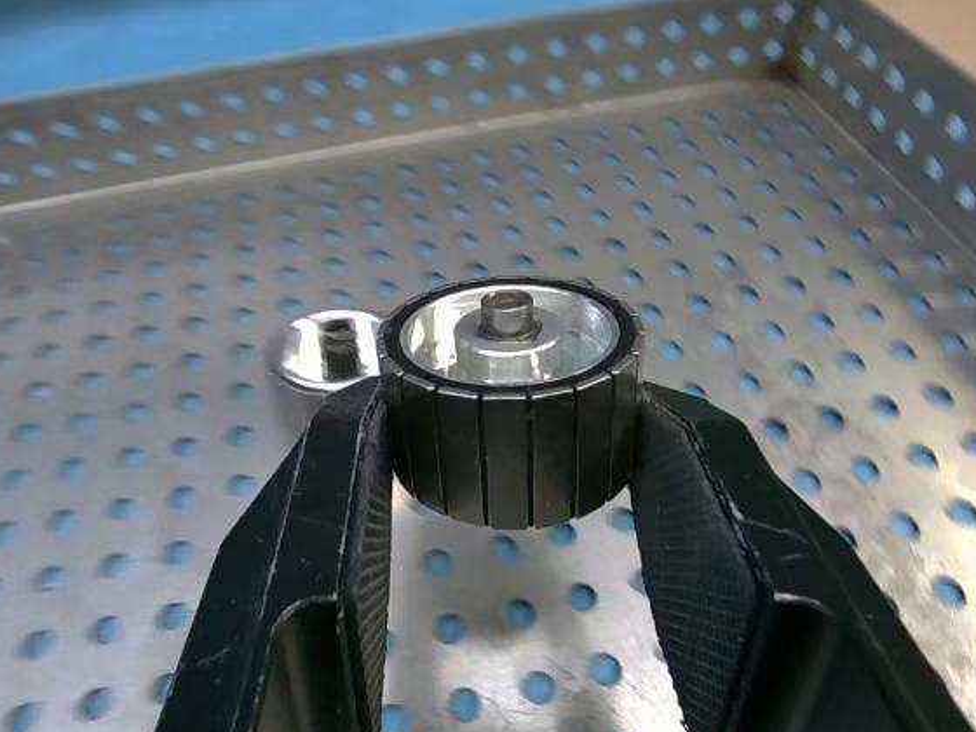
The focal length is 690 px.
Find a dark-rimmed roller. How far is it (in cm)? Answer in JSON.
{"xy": [509, 394], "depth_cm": 8.1}
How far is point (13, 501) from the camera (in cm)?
17.4
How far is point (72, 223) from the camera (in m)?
0.247
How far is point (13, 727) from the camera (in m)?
0.139
